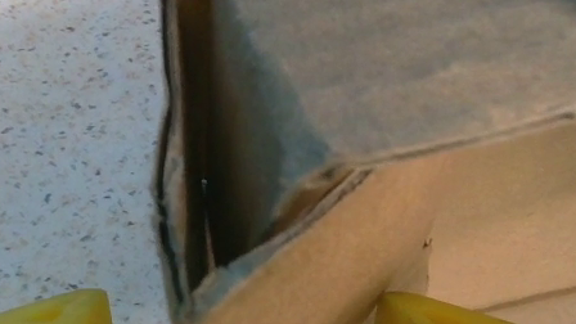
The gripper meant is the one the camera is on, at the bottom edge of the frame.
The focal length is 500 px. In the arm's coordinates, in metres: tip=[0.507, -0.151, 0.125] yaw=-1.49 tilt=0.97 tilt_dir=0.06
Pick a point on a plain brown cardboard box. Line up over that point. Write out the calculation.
Plain brown cardboard box: at (387, 95)
Where the gripper would land: (242, 316)
Offset right in the image ≈ 0.016 m
Offset up in the image ≈ 0.019 m
Image right, in the arm's axes = (cos(yaw), sin(yaw)) = (cos(-1.49), sin(-1.49)) = (0.081, -0.997)
Image up, in the arm's axes = (-sin(yaw), cos(yaw)) = (0.997, 0.081)
Move = offset right * image right + offset up * image up = 0.016 * (0.081, -0.997) + 0.019 * (0.997, 0.081) = (0.020, -0.014) m
Goal = tip + move = (0.507, -0.151) + (0.020, -0.014) = (0.527, -0.165) m
Length of the move = sqrt(0.020^2 + (-0.014)^2) = 0.024 m
Lined up already (within 0.02 m)? 0.024 >= 0.02, so no
